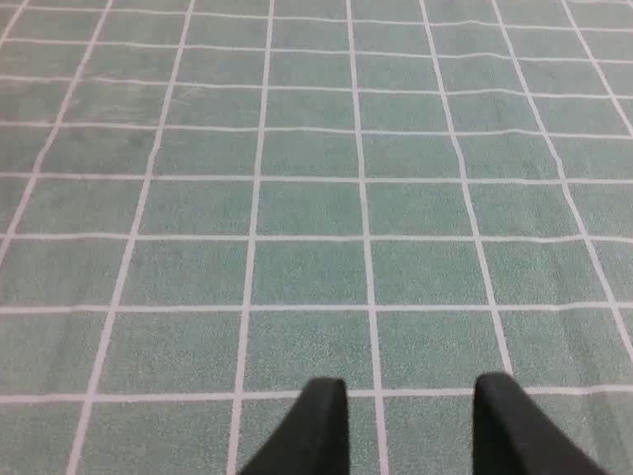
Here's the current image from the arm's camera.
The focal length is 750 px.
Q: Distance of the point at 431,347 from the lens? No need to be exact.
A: 274 millimeters.
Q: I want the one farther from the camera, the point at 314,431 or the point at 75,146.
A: The point at 75,146.
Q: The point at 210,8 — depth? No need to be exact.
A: 468 millimeters.
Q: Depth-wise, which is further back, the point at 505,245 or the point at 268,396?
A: The point at 505,245.
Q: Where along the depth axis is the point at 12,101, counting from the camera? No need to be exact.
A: 388 millimeters.
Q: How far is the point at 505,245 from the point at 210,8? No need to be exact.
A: 255 millimeters.
